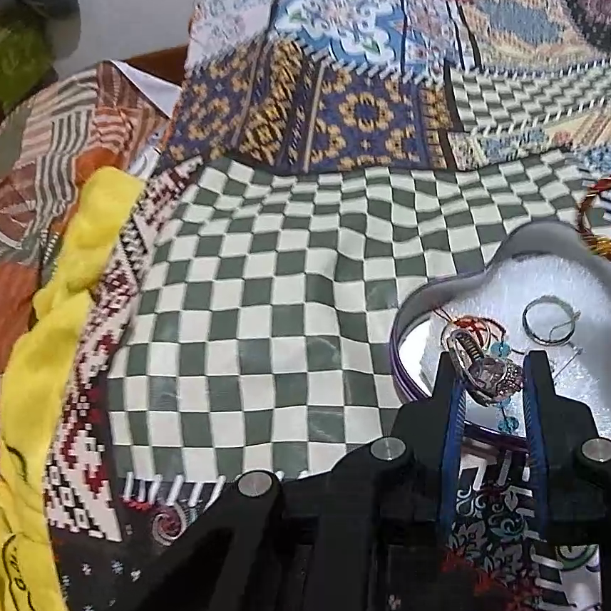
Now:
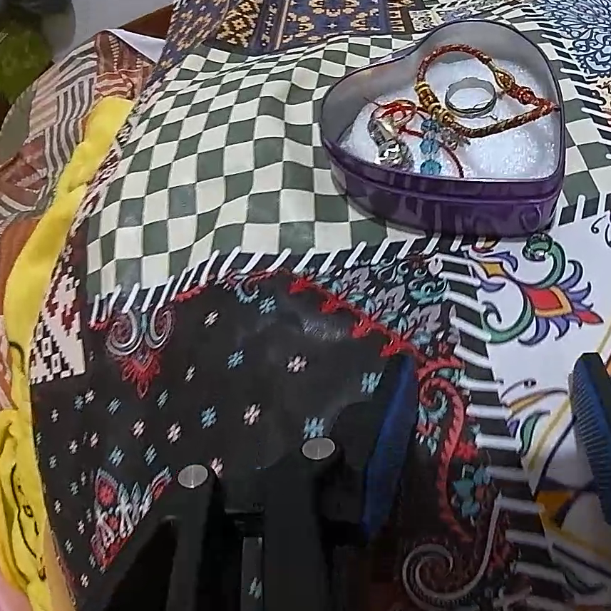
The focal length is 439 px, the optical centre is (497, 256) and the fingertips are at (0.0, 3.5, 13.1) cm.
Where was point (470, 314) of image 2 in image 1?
[546, 548]
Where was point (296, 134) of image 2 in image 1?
[350, 327]
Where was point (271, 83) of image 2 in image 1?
[315, 252]
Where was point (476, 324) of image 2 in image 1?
[551, 556]
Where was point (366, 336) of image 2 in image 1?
[454, 572]
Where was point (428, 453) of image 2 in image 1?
out of view
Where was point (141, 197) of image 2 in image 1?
[173, 377]
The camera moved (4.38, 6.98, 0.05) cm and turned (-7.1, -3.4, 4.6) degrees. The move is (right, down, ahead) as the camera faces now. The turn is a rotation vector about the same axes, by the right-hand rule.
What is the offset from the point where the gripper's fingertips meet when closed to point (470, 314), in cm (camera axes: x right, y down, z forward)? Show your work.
Match in image 1: (546, 548)
Lens distortion: too large to triangulate
Depth ~ 14.8 cm
Right of the camera = (x - centre x) * depth / focal length = (470 - 497) * 14.8 / 439 = -0.9 cm
Down from the camera = (y - centre y) * depth / focal length = (314 - 256) * 14.8 / 439 = 2.0 cm
Offset = (right, down, depth) - fingertips = (-0.9, 2.0, 14.8) - (0.0, 3.5, 13.1) = (-0.9, -1.5, 1.7) cm
Would the fingertips close on that exact spot? no
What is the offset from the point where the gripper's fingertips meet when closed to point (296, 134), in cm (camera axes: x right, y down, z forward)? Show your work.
Match in image 1: (350, 327)
Lens distortion: too large to triangulate
Depth ~ 18.5 cm
Right of the camera ~ -9.4 cm
Down from the camera ~ -5.7 cm
Offset = (right, down, depth) - fingertips = (-9.4, -5.7, 18.5) - (0.0, 3.5, 13.1) = (-9.4, -9.2, 5.4) cm
Would the fingertips close on that exact spot? no
